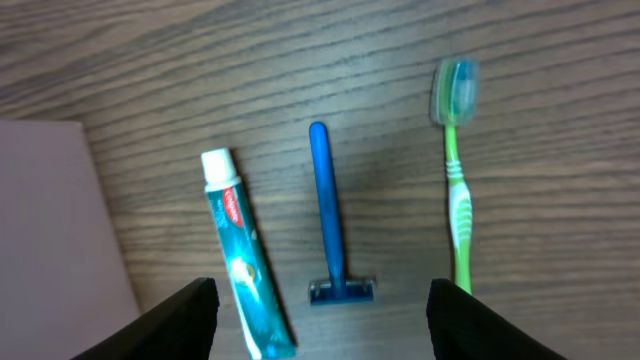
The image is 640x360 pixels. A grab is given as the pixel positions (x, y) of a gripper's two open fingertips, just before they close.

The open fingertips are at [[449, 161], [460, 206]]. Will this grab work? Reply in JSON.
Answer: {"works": false, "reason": "too_narrow"}

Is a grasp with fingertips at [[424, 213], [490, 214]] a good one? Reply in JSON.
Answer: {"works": true}

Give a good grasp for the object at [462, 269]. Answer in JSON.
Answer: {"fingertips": [[426, 178], [483, 174]]}

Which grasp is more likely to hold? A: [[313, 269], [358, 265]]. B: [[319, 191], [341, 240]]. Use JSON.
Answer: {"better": "A", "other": "too_narrow"}

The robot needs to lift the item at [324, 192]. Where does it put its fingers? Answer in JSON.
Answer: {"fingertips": [[304, 215], [358, 217]]}

